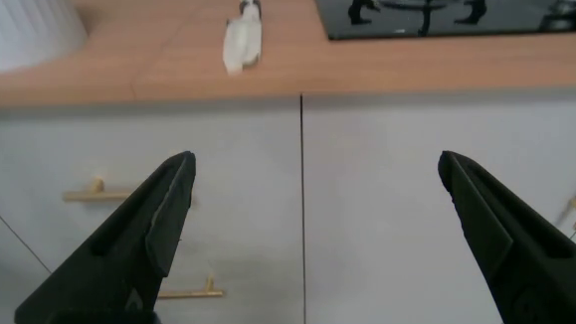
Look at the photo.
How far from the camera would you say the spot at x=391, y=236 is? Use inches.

20.2 inches

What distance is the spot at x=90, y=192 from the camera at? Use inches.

16.4 inches

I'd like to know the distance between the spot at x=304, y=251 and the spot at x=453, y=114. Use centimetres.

31.1 centimetres

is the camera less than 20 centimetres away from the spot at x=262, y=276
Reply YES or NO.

NO

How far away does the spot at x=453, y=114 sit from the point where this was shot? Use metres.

0.346 metres

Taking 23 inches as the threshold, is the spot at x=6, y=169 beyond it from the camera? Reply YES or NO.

NO

